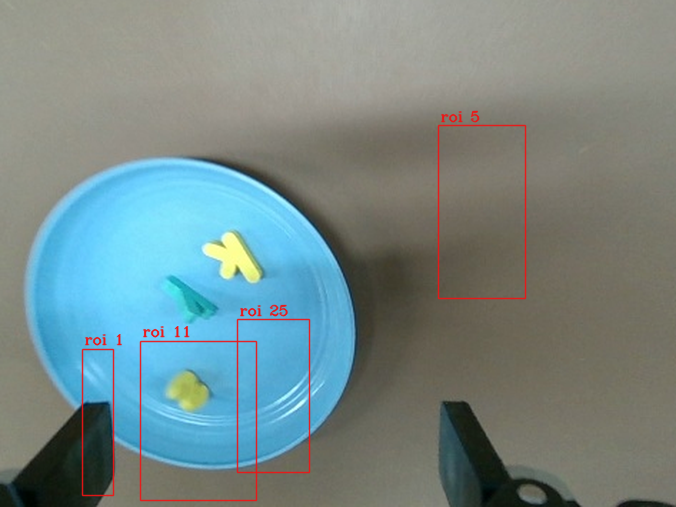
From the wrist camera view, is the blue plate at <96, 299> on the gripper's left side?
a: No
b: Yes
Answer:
b
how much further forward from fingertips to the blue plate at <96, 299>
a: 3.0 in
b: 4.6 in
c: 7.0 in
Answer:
c
